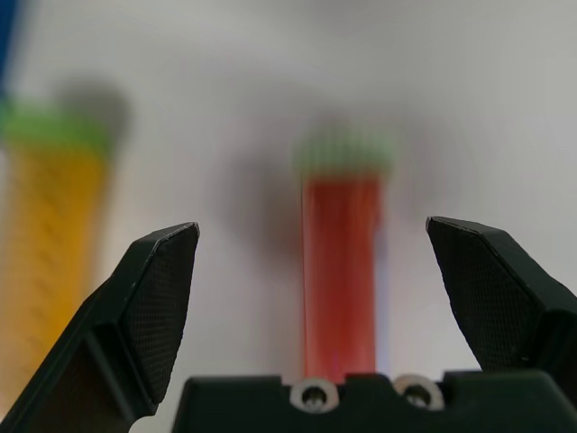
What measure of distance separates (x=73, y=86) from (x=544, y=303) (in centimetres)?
15.9

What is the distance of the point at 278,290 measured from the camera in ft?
0.43

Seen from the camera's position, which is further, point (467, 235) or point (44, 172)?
point (44, 172)

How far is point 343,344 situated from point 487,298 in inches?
2.13

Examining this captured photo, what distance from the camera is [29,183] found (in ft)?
0.38

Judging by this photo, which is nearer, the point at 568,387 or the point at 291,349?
the point at 568,387

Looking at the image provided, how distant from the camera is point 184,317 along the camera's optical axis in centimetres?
9.0

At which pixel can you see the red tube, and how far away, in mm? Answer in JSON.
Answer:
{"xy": [342, 271], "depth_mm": 117}

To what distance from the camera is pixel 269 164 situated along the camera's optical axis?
0.13m

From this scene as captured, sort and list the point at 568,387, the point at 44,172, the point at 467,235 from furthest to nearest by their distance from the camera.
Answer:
the point at 44,172 → the point at 467,235 → the point at 568,387

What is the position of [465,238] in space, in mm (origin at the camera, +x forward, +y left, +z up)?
(84, -43, -5)

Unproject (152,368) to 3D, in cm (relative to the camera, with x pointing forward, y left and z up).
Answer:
(7.0, 2.6, -3.0)

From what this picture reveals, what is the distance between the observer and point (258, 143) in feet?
0.43

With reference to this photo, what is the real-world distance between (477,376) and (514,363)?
0.02m

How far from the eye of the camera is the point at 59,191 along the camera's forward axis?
0.387 feet

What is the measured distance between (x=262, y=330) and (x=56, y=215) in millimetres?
82

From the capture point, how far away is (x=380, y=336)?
0.412ft

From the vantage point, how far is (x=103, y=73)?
5.27 inches
